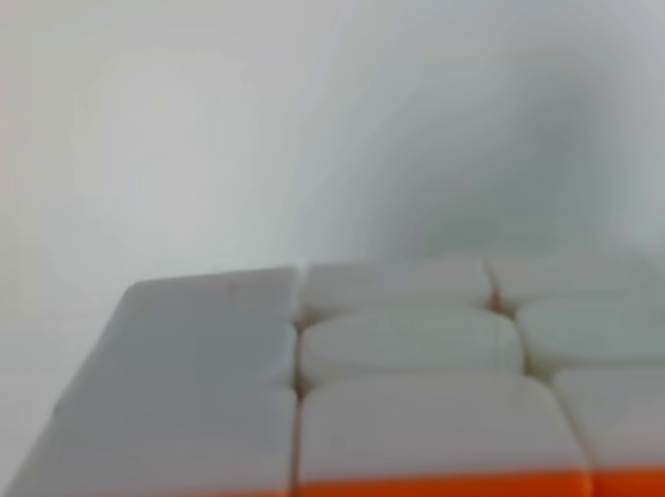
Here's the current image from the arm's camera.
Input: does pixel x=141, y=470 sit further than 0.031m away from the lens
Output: yes
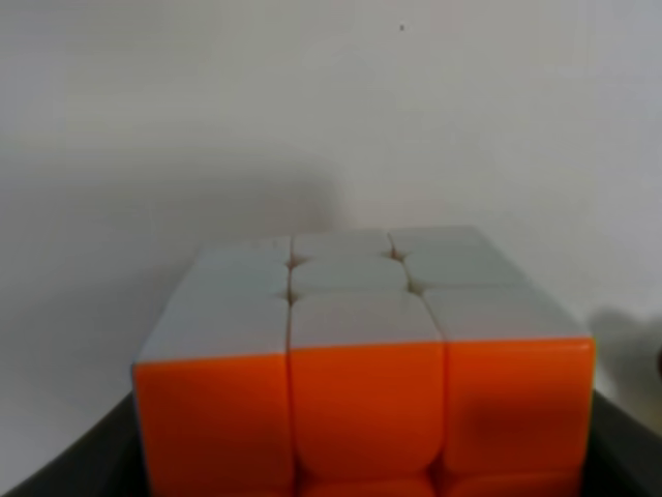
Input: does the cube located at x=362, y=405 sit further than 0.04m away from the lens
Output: yes
